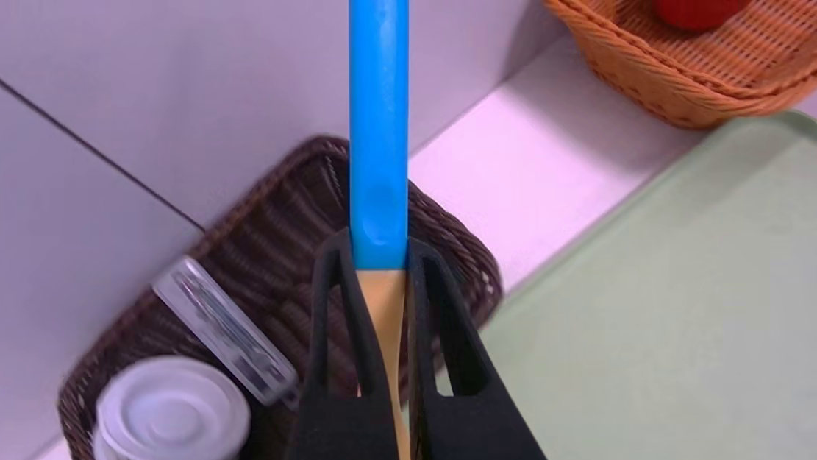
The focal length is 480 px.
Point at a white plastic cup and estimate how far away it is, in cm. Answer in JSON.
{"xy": [170, 423], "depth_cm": 35.7}
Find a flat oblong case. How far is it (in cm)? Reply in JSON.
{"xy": [228, 327], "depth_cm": 35.6}
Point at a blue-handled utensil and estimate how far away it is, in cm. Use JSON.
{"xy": [379, 146], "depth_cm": 11.7}
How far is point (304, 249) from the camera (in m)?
0.427
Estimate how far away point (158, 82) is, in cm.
26.9
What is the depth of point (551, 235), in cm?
38.7
